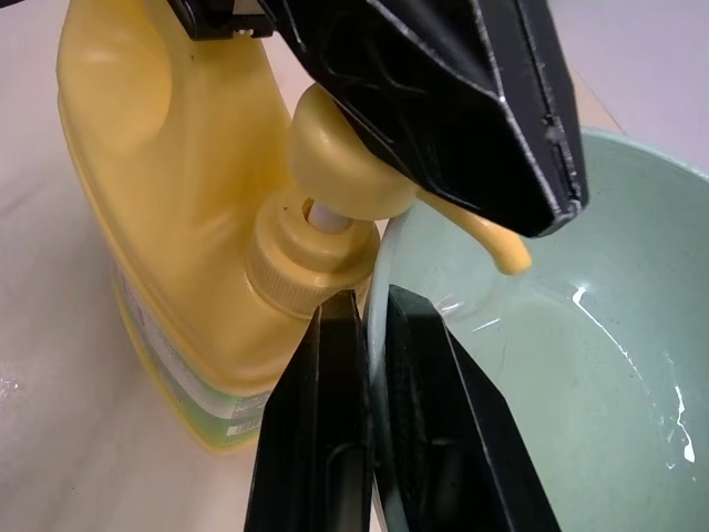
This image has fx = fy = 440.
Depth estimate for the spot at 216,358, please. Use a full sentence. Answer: Along the camera's viewing axis, the spot at 216,358 is 118 millimetres out.
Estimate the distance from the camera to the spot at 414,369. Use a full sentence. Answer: Relative to the camera, the spot at 414,369 sits at a depth of 67 millimetres.
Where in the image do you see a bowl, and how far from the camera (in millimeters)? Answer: 577,367, 136 millimetres
